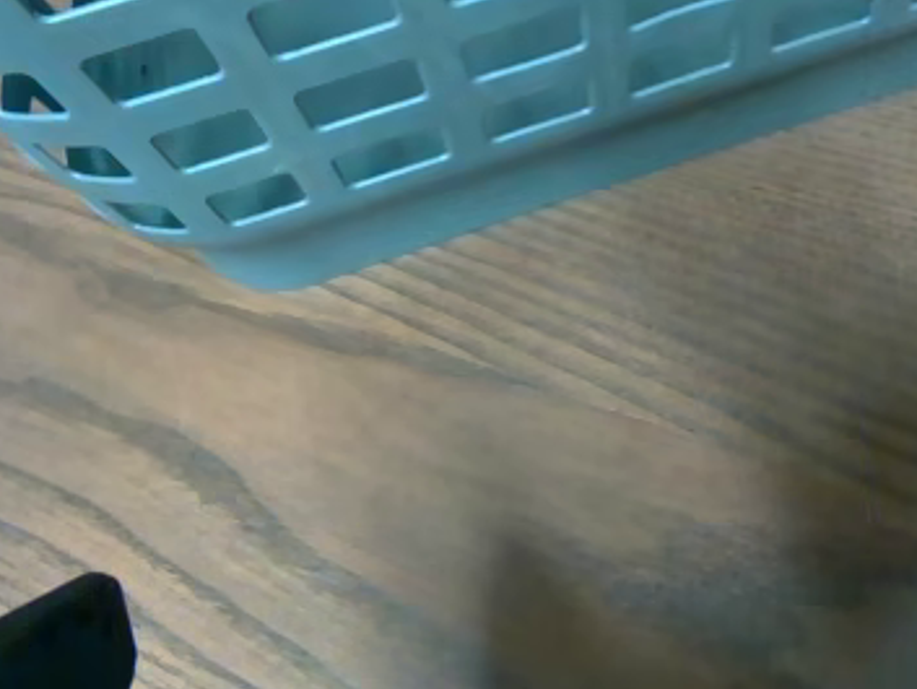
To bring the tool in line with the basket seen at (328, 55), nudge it left.
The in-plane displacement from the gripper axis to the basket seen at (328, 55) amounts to 0.039 metres to the left and 0.048 metres up.
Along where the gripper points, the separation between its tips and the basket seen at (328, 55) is 0.097 metres.
